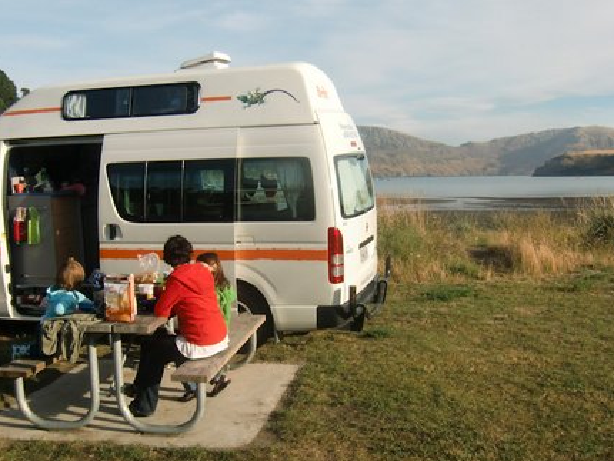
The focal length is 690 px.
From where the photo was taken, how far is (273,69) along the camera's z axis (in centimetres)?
675

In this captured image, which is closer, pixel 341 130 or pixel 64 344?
pixel 64 344

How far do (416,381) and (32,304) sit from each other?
456 centimetres

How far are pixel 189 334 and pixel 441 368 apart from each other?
260 cm

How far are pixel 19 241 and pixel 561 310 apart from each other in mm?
6736

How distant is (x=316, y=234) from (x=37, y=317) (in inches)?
138

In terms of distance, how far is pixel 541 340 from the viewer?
7.38m

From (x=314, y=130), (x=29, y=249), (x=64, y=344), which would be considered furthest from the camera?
(x=29, y=249)

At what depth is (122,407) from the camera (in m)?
4.92

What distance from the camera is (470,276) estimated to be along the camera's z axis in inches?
478

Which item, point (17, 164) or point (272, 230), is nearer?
point (272, 230)

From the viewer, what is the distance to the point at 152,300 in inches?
226

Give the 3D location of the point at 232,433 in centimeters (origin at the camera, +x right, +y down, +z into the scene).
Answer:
(-54, 147, 489)

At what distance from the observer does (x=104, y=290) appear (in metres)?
5.16

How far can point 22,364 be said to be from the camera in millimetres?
4840

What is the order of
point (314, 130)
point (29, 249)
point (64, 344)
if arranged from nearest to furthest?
point (64, 344) < point (314, 130) < point (29, 249)

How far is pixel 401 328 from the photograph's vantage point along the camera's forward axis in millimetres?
7976

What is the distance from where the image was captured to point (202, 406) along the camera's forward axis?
4.75 meters

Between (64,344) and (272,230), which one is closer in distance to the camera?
(64,344)

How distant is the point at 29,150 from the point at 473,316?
5886 millimetres

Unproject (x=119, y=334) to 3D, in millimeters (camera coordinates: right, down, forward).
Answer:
(-1378, 764, 4985)

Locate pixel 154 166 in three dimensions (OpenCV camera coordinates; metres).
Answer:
(-1.53, -0.64, 6.92)

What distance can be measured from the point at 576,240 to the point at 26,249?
11448 mm
